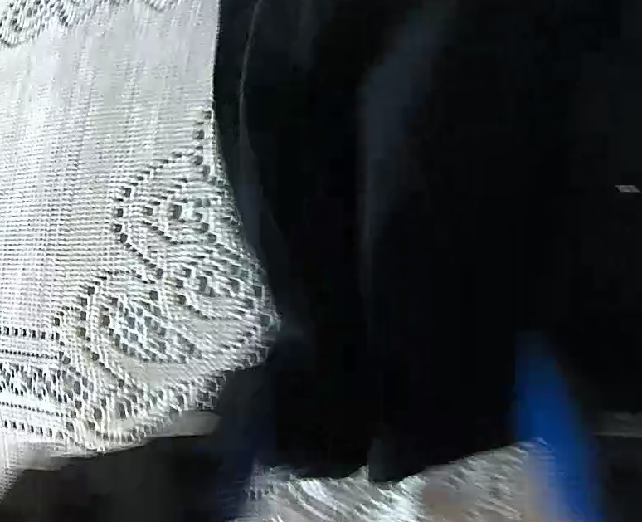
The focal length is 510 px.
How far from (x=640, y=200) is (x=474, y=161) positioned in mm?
47

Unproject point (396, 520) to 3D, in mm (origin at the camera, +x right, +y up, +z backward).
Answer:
(17, -71, -124)

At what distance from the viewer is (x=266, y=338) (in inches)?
5.29

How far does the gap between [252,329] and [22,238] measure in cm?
8.5

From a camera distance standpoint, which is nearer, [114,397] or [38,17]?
[114,397]

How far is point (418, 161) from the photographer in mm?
123

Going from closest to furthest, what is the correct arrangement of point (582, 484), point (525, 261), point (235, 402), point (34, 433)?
point (582, 484) → point (235, 402) → point (525, 261) → point (34, 433)

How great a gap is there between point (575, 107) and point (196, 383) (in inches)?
4.98

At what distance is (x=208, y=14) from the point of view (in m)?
0.15

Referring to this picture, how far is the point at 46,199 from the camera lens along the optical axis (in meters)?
0.15

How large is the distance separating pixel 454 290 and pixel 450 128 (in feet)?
0.13

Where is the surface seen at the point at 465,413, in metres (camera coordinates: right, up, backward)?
(0.035, -0.039, -0.120)

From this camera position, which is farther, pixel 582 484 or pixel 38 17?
pixel 38 17

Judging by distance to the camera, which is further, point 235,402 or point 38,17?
point 38,17

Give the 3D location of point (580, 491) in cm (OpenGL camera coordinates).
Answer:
(3.9, -3.8, -6.7)

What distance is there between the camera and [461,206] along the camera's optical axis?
12.2 cm

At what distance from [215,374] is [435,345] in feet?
0.20

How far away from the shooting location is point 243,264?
137mm

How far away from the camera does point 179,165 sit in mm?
143

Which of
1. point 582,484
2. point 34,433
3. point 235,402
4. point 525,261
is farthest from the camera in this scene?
point 34,433

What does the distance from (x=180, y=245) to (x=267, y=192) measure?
0.03 m

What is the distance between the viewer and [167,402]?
136mm

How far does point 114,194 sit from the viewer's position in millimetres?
145
